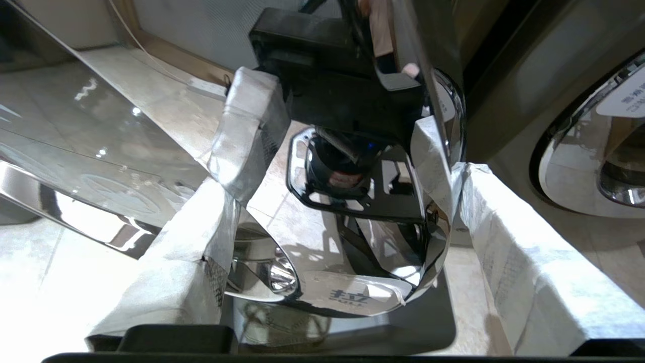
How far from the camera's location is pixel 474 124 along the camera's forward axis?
0.41 meters

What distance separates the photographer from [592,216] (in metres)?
0.51

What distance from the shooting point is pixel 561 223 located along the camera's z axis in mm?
559

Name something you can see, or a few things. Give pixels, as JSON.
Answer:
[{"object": "pull label", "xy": [352, 295]}, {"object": "basket", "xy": [433, 318]}]

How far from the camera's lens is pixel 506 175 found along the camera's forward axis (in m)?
0.46
